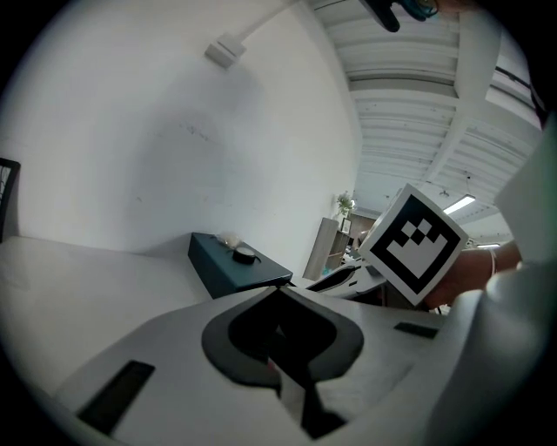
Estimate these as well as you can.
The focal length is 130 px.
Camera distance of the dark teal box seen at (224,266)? 207 millimetres
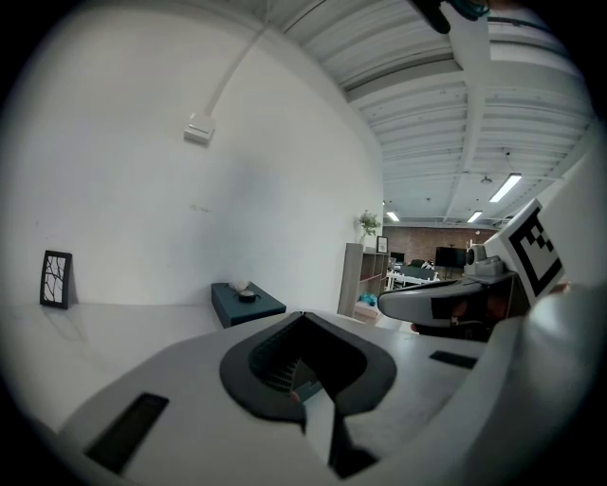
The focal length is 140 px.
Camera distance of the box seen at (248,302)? 345 millimetres
